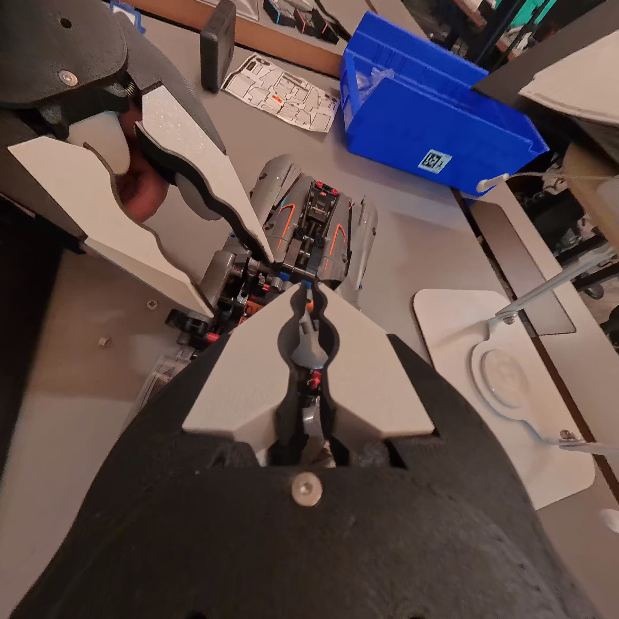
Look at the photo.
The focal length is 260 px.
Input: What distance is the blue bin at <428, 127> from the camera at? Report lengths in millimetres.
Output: 359 millimeters
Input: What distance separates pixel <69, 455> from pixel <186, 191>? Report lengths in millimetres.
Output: 178 millimeters
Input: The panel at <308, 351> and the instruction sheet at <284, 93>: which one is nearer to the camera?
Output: the panel
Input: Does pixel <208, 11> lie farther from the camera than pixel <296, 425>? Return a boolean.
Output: true
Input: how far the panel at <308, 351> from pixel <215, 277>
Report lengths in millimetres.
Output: 83 millimeters
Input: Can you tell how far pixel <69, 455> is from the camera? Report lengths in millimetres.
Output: 156 millimeters
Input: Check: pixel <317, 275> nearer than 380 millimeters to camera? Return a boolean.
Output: true
